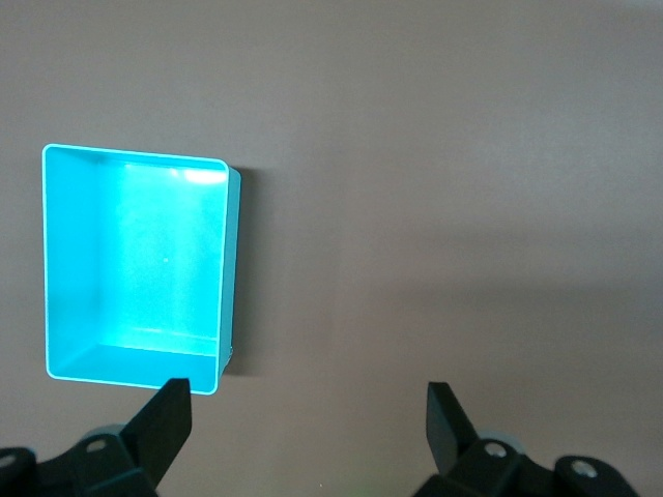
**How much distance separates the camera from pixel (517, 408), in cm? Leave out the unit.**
65.8

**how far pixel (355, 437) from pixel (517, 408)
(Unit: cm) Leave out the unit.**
27.1

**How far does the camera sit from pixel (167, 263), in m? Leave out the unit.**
0.630

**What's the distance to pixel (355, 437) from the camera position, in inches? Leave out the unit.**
26.4

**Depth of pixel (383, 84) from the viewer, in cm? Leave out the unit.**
58.4

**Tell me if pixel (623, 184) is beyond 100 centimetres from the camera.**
No

